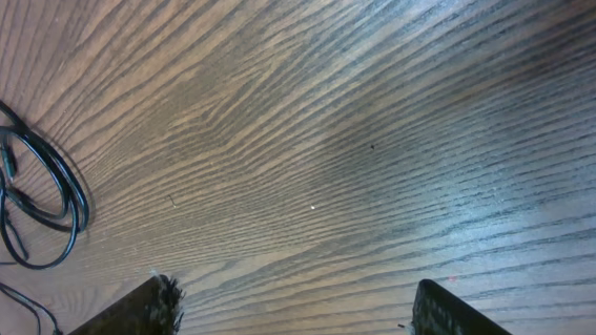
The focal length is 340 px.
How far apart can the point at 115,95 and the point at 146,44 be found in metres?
0.049

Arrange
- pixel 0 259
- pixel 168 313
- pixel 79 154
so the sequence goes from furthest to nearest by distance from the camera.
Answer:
pixel 0 259 → pixel 79 154 → pixel 168 313

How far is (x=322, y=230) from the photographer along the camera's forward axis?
0.181 meters

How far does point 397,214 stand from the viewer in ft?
0.510

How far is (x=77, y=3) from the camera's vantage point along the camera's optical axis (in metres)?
0.184

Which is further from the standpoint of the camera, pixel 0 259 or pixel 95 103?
pixel 0 259

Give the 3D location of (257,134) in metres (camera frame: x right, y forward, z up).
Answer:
(-0.020, 0.170, 0.016)

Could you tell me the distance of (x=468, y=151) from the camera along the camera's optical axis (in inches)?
5.02

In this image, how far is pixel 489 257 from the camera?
144mm

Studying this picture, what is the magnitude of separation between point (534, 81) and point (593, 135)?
0.026m

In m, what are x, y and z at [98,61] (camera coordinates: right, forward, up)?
(-0.116, 0.198, 0.062)

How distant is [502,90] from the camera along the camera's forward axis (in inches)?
4.43

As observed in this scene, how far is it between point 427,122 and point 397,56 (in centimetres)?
2.7

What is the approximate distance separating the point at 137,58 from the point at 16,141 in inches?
8.02

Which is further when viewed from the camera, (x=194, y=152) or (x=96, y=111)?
(x=96, y=111)

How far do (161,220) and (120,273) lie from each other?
0.435 ft

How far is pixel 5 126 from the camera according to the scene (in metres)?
0.283

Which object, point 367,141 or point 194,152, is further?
point 194,152

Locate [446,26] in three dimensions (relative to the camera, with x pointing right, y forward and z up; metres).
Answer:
(0.049, 0.111, 0.046)

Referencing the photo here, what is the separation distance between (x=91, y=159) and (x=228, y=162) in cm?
13.4

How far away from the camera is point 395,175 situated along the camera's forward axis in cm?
14.6

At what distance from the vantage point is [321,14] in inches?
5.03

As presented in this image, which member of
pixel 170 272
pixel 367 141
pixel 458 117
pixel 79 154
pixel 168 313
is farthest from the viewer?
pixel 170 272
